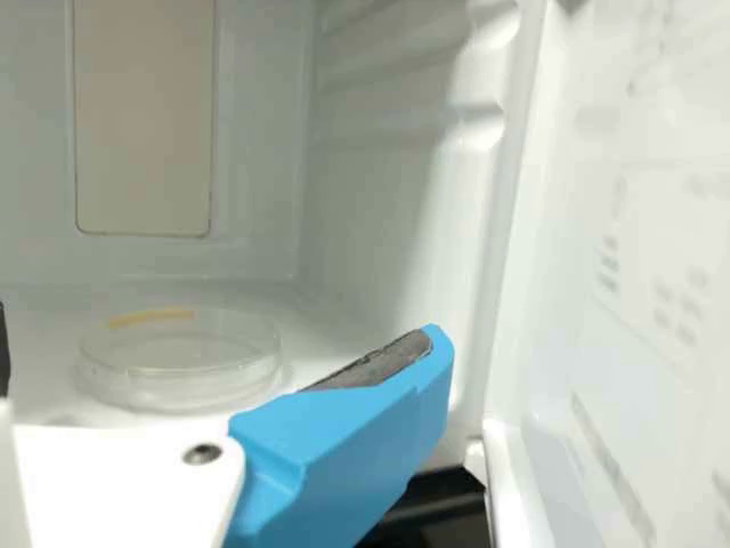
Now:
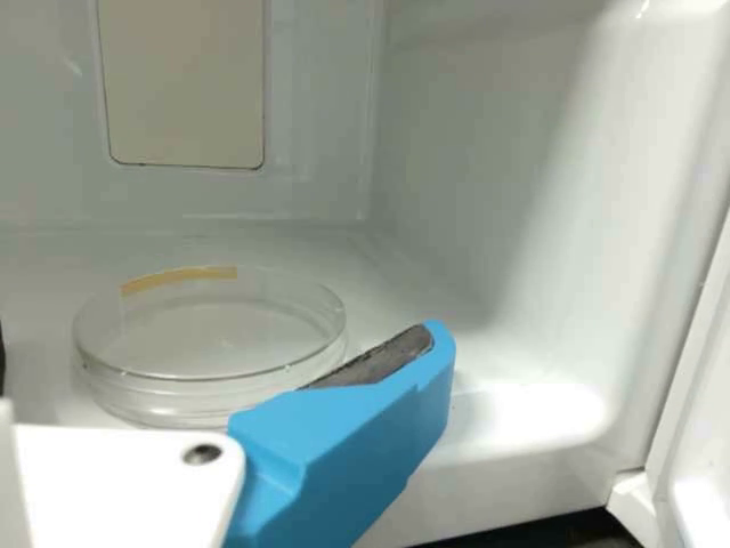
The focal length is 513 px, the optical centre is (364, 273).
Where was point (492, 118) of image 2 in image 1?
[383, 202]
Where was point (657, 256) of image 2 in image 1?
[474, 291]
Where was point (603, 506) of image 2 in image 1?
[461, 464]
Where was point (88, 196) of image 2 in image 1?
[54, 260]
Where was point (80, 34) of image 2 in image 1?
[58, 129]
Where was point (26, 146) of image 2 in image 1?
[3, 218]
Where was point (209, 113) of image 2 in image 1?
[164, 192]
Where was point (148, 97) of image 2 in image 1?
[113, 179]
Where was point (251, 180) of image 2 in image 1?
[198, 246]
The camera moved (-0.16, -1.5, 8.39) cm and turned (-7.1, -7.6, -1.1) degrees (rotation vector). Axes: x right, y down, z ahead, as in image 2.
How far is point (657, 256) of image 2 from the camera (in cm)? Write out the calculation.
Same point in image 1: (474, 291)
Lens distortion: small
Without the rotation = (474, 291) rotated by (7.1, 7.6, 1.1) degrees = (548, 230)
Parallax in x = 548 − 657 = -109 px
Pixels from centre = 548 − 364 = 184 px
Depth = (focal length × move right − pixels from centre × move ahead) ÷ parallax = (513 × (-0.16) − 184 × 8.39) ÷ (-109) = (-82.08 − 1543.76) ÷ (-109) = -1625.84 ÷ (-109) = 14.9 cm
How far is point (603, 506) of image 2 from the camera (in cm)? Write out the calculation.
Same point in image 1: (461, 464)
Lens distortion: small
Without the rotation = (461, 464) rotated by (7.1, 7.6, 1.1) degrees = (525, 402)
Parallax in y = 402 − 506 = -104 px
Pixels from centre = 402 − 273 = 129 px
Depth = (focal length × move down − pixels from centre × move ahead) ÷ parallax = (513 × (-1.5) − 129 × 8.39) ÷ (-104) = (-769.5 − 1082.31) ÷ (-104) = -1851.81 ÷ (-104) = 17.8 cm
